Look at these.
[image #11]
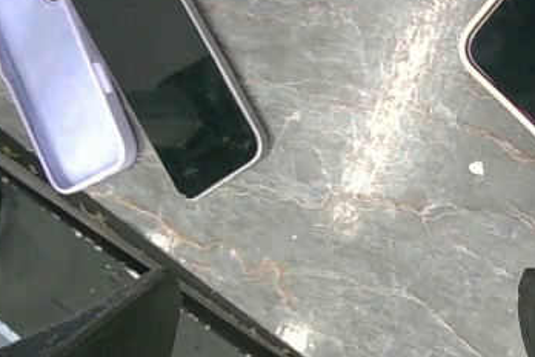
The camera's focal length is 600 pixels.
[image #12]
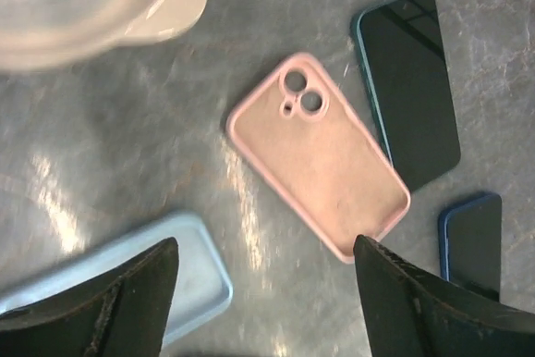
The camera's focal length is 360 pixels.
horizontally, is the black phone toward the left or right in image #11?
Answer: left
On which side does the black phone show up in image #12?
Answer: right
